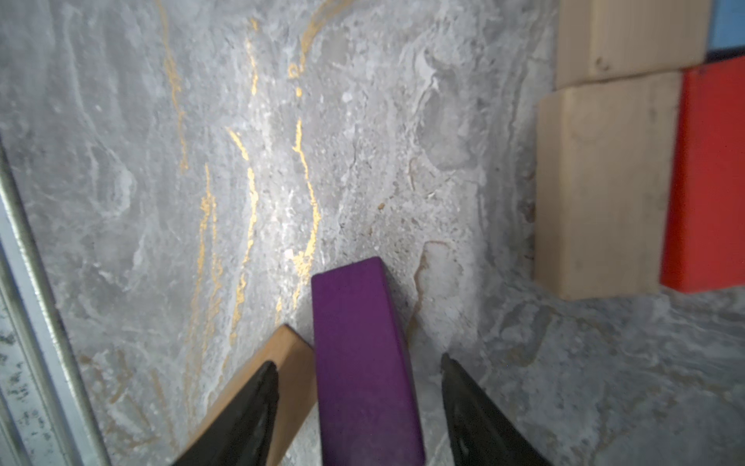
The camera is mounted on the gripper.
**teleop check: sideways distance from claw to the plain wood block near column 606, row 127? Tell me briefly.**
Should be 7 cm right.

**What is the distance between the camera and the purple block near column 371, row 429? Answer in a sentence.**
The depth is 7 cm.

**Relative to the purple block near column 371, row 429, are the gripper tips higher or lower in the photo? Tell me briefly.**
In the photo, the gripper tips appear higher than the purple block near column 371, row 429.

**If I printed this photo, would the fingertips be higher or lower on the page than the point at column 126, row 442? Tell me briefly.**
The fingertips are higher in the photo.

